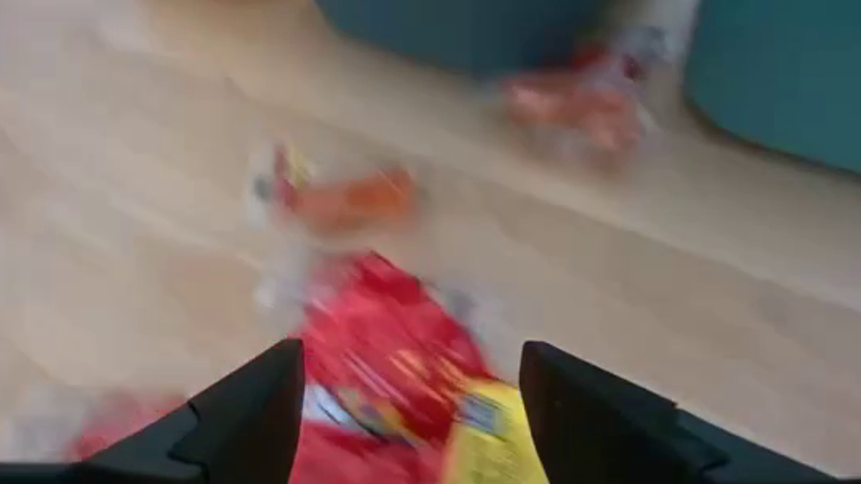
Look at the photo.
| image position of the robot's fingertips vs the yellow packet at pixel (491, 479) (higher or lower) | higher |
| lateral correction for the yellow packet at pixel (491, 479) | right |
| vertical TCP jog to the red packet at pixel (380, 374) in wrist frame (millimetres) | down: 25 |
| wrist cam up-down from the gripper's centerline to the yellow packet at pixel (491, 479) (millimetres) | down: 35 |
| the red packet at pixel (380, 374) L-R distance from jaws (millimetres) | left: 6 |
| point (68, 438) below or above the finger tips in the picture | below |
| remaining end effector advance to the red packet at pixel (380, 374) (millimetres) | 32 |
